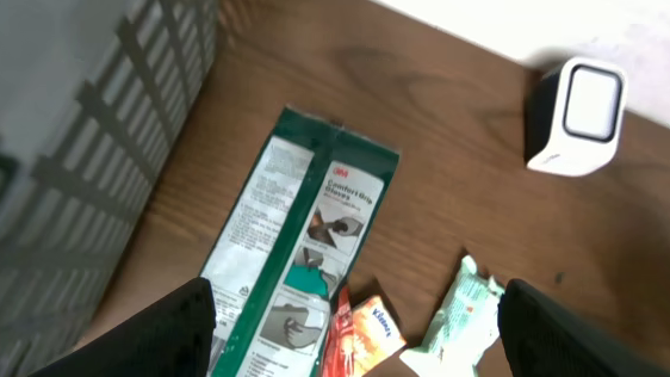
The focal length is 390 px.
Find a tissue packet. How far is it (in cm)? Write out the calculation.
Location: (461, 334)
Opposite edges: (437, 311), (490, 345)
Apparent size = √((490 - 437)² + (345 - 311)²) = 63 px
Actual size ≈ 6.4 cm
Distance = focal length · actual size / apparent size = 390 · 6.4 / 63 = 39.6 cm
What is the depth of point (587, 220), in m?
0.484
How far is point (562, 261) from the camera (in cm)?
45.9
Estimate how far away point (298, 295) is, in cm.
35.1
